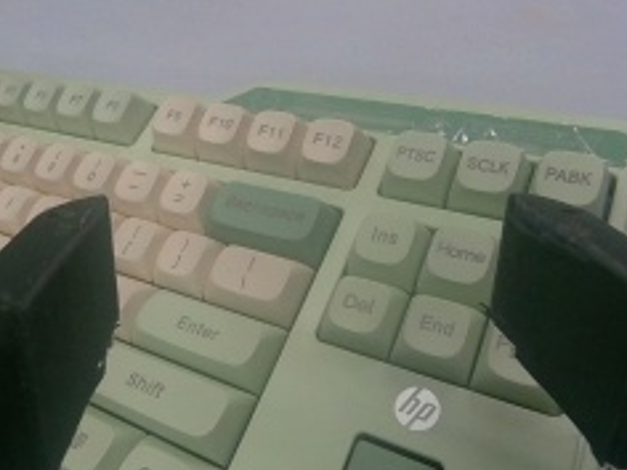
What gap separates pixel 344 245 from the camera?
156mm

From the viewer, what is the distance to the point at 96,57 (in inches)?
11.73

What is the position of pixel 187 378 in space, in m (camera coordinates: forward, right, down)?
(0.143, -0.032, 0.036)

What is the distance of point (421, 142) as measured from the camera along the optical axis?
160 millimetres

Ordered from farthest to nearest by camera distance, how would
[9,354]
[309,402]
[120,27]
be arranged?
[120,27] → [309,402] → [9,354]

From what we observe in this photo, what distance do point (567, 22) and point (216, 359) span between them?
193 millimetres

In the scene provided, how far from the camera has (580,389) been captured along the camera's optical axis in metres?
0.079

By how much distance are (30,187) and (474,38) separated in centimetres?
18.4

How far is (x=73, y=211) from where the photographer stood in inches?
3.67

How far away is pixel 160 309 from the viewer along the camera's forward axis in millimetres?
156

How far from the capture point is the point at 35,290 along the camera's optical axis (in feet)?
0.233

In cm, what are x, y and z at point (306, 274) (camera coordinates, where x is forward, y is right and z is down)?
(15.3, -0.2, 1.1)

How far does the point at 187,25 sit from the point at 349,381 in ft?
0.746

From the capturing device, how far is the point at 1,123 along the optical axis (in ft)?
0.747

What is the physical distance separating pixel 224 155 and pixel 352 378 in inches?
3.27

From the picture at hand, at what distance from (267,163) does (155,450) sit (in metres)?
0.087

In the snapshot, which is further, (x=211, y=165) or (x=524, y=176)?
(x=211, y=165)

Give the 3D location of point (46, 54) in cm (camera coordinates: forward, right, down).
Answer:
(31.2, -15.0, -10.2)

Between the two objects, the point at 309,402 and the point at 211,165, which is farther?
the point at 211,165

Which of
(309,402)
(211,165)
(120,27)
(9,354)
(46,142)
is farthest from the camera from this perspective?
(120,27)

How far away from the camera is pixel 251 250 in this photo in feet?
0.519

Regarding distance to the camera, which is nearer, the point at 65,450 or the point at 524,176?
the point at 65,450

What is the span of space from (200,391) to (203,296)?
29 millimetres
